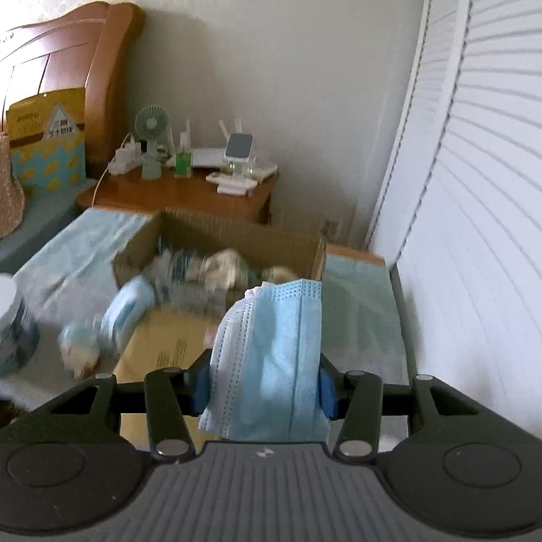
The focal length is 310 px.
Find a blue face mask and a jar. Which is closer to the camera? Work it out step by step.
Blue face mask: at (265, 360), depth ≈ 12.7 cm
Jar: at (3, 320), depth ≈ 22.9 cm
Depths: 12.7 < 22.9
Closer: blue face mask
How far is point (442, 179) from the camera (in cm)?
36.4
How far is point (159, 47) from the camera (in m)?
0.749
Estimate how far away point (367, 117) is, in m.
0.795
